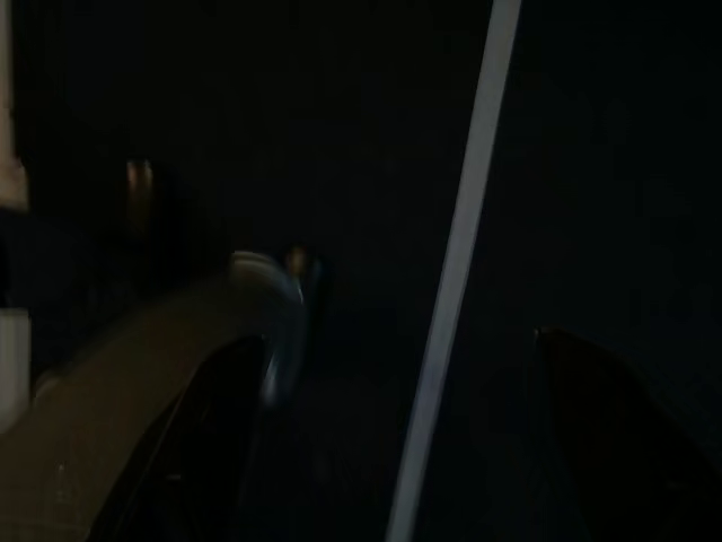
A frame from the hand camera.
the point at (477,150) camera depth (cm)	62
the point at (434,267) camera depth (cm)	65
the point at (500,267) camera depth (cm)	65
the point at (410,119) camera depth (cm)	62
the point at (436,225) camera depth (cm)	64
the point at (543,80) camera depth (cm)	60
